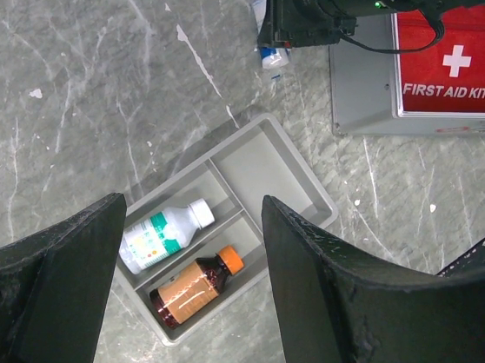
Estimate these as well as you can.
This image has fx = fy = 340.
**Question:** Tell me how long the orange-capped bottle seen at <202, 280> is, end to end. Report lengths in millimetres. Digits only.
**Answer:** 99

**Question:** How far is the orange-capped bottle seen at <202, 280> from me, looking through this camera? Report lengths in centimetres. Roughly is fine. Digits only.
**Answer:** 34

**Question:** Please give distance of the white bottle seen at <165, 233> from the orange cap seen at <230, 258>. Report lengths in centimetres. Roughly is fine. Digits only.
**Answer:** 7

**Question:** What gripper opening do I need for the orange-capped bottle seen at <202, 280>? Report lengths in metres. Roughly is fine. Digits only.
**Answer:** 0.04

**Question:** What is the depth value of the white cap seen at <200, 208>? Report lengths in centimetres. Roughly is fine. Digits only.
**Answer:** 35

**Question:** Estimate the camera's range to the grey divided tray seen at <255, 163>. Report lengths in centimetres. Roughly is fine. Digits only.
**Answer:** 41

